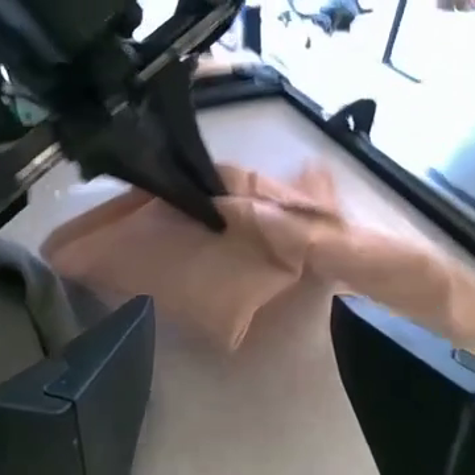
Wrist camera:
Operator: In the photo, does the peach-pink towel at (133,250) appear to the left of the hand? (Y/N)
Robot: Y
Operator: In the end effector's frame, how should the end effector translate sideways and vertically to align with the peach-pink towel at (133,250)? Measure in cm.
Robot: 4.9 cm left, 3.0 cm down
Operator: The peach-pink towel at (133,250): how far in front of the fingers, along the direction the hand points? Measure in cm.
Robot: approximately 11.6 cm
